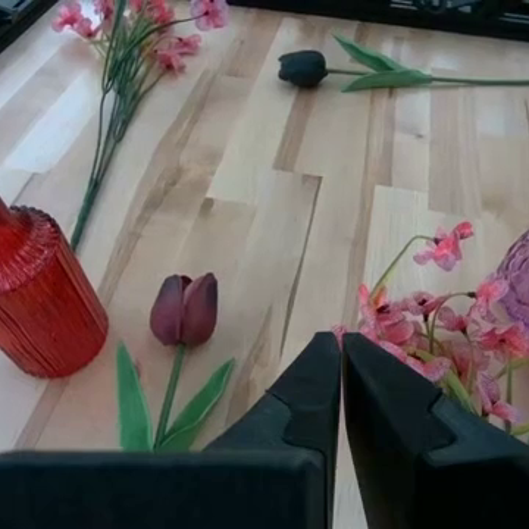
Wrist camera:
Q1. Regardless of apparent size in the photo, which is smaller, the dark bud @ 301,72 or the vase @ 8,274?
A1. The dark bud

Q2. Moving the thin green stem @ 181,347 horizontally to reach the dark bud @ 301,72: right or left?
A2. Right

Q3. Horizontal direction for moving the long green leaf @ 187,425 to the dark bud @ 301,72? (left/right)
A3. Right

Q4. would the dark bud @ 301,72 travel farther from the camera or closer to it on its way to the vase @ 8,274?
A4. Closer

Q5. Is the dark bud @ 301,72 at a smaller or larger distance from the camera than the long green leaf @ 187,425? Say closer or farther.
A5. Farther

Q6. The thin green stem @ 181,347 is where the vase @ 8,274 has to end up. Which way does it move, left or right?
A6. Right

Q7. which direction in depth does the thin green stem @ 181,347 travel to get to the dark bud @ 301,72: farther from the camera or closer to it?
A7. Farther

